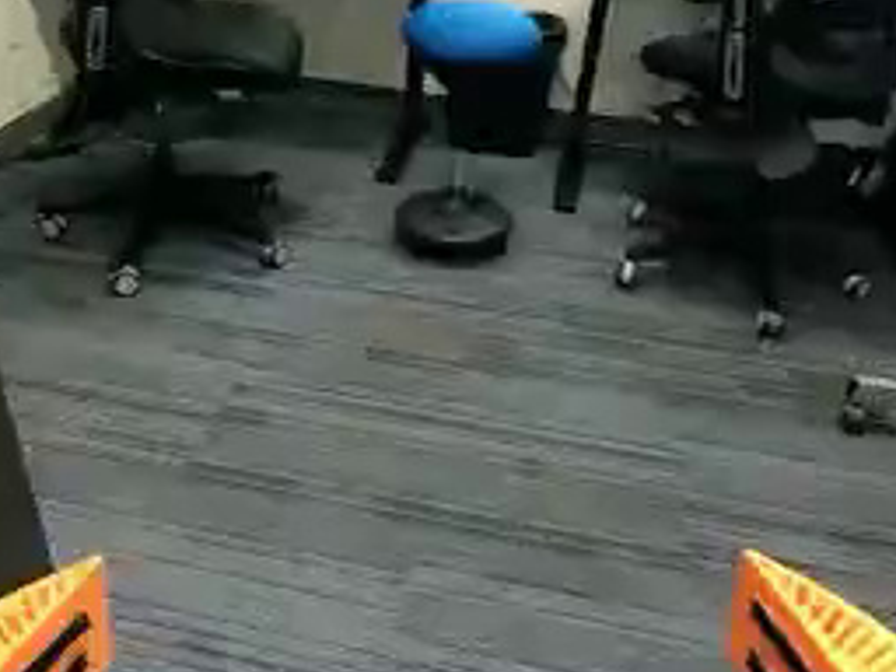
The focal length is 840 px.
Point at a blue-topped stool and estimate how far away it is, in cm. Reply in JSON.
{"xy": [495, 54], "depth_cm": 183.3}
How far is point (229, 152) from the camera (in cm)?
265.5
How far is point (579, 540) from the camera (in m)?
1.43
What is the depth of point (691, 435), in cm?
167.1
